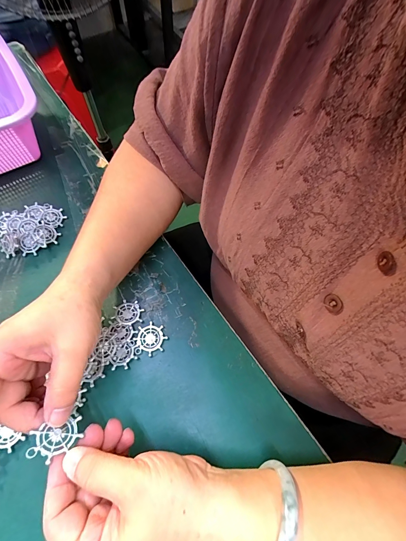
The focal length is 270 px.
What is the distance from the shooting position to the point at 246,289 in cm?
26.6

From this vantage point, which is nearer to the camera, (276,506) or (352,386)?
(276,506)

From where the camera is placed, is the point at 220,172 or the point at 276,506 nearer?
the point at 276,506

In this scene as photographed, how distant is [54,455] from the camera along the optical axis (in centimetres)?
18.3

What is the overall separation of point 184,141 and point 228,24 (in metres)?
0.10

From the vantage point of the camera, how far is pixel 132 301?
0.959ft

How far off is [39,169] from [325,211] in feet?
1.22

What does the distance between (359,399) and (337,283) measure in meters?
0.09

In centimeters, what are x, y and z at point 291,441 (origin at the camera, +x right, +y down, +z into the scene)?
(7.9, 15.3, 24.2)

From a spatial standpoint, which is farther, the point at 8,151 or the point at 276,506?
the point at 8,151

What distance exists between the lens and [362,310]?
6.89 inches

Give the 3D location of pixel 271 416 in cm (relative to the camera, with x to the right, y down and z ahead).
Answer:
(6.4, 13.6, 25.1)

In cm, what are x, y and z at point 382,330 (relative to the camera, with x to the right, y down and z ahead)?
(11.0, 3.7, 16.6)

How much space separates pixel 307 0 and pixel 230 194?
12.6 centimetres

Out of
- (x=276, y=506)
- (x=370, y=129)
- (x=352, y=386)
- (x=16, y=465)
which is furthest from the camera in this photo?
(x=16, y=465)

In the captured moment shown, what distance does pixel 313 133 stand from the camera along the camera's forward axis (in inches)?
6.89

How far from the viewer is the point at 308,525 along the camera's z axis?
176 mm

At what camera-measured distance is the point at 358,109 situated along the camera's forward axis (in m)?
0.16

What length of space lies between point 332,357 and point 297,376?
0.12 m

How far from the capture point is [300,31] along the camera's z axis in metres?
0.16

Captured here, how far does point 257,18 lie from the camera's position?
0.17 metres

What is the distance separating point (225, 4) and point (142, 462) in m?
0.30

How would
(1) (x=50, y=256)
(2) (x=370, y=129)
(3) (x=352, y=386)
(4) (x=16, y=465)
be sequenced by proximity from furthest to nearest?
(1) (x=50, y=256), (4) (x=16, y=465), (3) (x=352, y=386), (2) (x=370, y=129)
